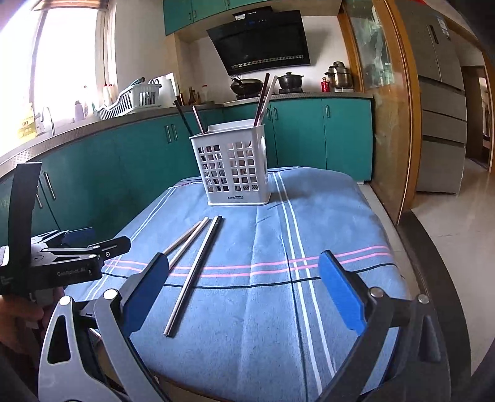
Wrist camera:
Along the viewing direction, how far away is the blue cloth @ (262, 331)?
Approx. 15.3cm.
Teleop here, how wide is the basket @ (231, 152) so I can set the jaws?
Approx. 13.7cm.
